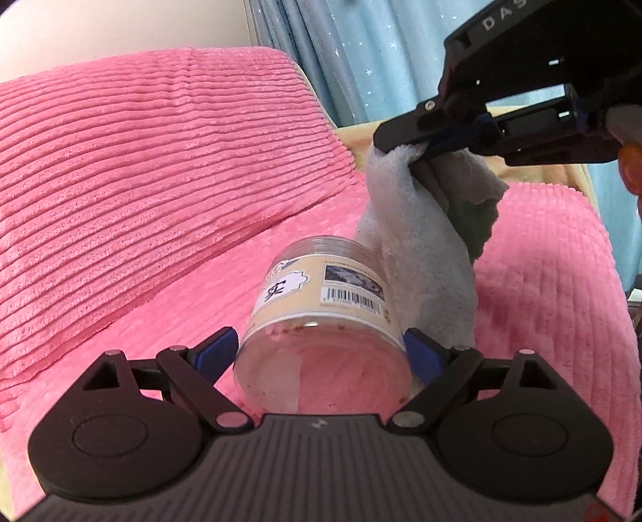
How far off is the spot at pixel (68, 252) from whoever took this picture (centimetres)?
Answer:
28.2 centimetres
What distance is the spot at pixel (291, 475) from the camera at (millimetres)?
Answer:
44 millimetres
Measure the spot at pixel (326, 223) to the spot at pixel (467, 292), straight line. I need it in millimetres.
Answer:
351 millimetres
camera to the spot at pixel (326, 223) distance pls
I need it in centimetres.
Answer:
47.4 centimetres
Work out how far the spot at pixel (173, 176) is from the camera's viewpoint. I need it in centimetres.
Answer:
40.1 centimetres
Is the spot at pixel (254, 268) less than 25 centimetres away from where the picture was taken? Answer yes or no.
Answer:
no
